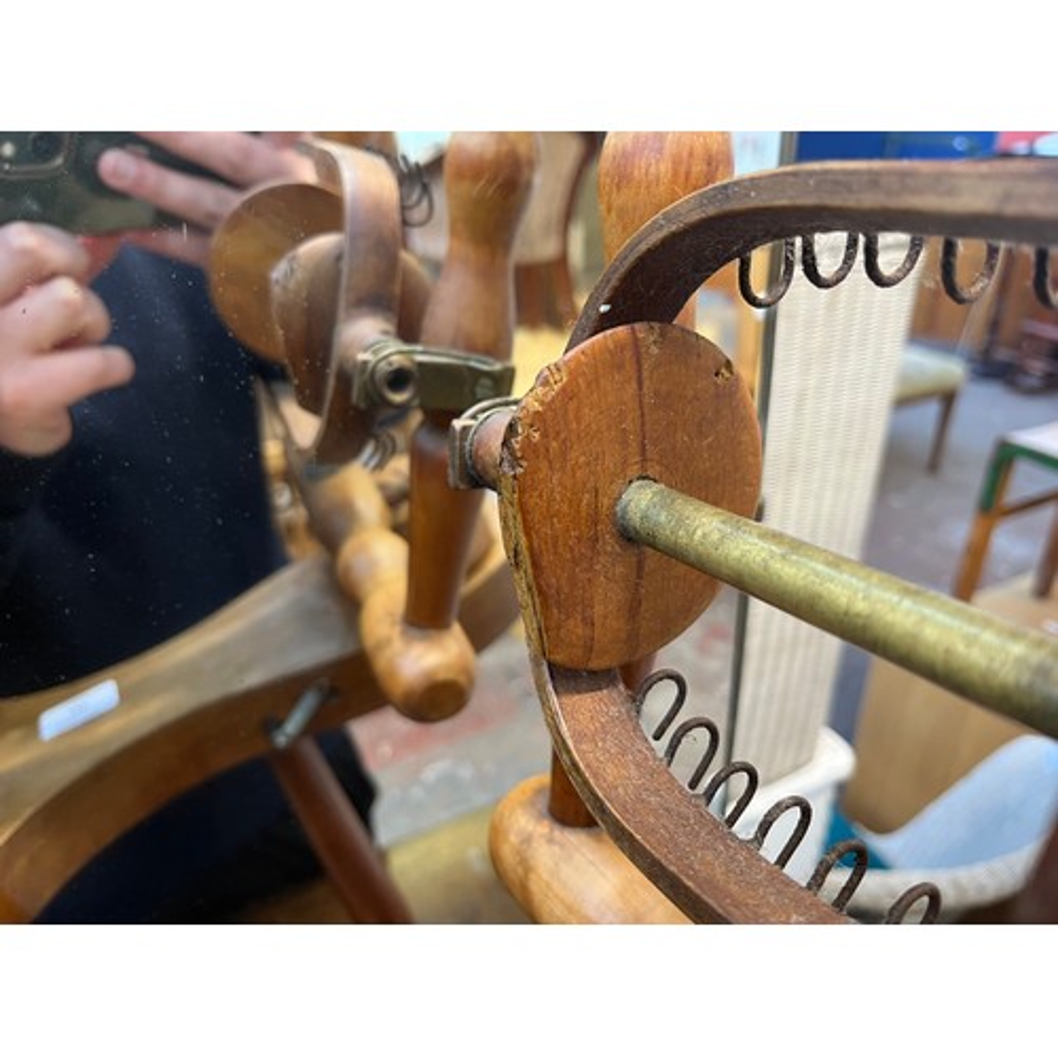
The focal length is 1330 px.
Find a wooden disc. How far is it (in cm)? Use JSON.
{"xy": [589, 472], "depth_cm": 19.3}
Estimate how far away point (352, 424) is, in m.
0.273
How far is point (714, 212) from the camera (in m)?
0.173
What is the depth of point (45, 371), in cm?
23.0
